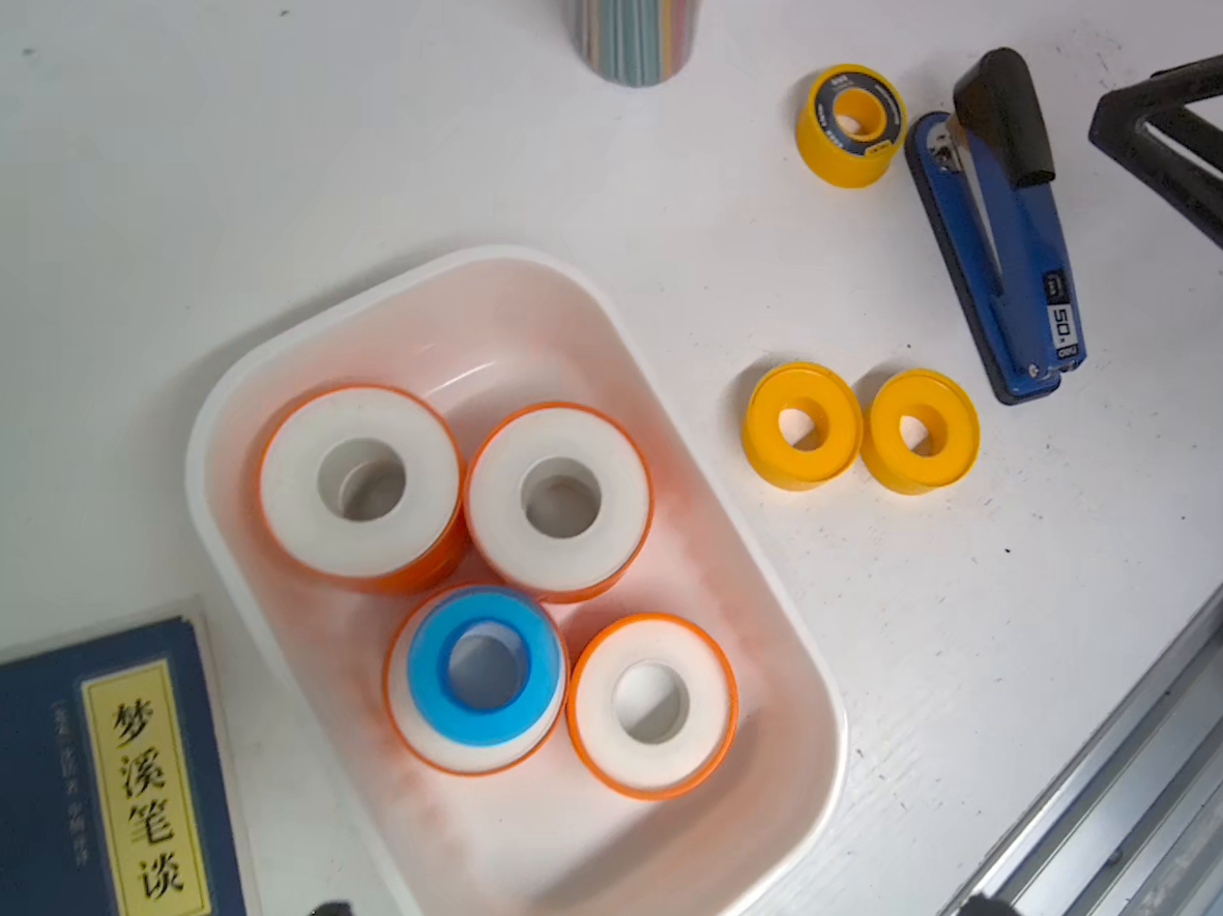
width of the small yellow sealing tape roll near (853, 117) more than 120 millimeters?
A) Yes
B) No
B
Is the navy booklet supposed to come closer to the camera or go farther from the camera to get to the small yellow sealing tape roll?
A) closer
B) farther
B
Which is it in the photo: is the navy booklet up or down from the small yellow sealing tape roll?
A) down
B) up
A
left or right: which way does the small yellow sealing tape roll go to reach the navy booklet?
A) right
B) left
B
